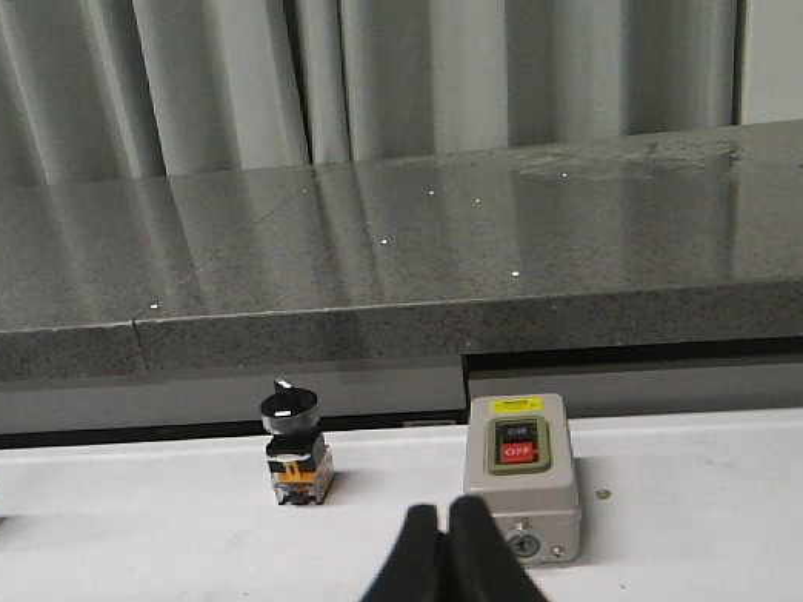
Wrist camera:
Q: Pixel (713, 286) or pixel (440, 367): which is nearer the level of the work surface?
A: pixel (440, 367)
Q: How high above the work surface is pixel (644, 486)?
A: 0mm
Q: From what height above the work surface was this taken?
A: 264mm
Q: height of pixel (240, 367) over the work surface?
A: 54mm
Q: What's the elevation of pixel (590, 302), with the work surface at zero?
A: 88mm
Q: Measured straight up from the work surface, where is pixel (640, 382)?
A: 23mm
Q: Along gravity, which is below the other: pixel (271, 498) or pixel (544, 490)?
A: pixel (271, 498)
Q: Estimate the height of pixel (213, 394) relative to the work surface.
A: 32mm
